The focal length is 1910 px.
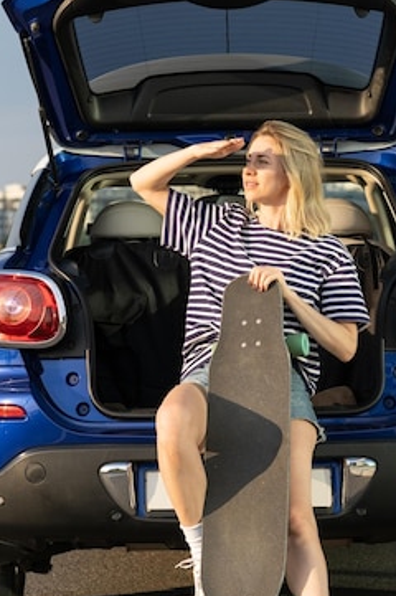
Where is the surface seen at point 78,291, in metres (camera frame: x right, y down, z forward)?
(-0.37, -0.02, 5.99)

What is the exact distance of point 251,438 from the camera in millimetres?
5509

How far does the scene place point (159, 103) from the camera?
720cm

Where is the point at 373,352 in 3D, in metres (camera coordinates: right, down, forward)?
(0.56, 0.17, 6.05)

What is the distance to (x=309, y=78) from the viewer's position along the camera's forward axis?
718 cm

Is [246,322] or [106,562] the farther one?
[106,562]

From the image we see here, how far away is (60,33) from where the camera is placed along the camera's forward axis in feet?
22.3

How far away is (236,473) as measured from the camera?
18.0 ft

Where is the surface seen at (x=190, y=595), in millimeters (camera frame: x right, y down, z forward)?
(-26, 1063, 6837)

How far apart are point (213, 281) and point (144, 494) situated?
27.1 inches

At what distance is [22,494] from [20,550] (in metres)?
0.27

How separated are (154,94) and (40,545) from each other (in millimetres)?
2021

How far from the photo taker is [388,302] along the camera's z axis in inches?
236

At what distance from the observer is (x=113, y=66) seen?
23.2 ft

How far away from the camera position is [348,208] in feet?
21.9

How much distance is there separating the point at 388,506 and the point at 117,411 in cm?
88

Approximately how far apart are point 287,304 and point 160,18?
167 centimetres

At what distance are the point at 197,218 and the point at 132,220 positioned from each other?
0.45 metres

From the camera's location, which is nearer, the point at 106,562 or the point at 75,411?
the point at 75,411

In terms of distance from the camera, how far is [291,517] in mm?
5476
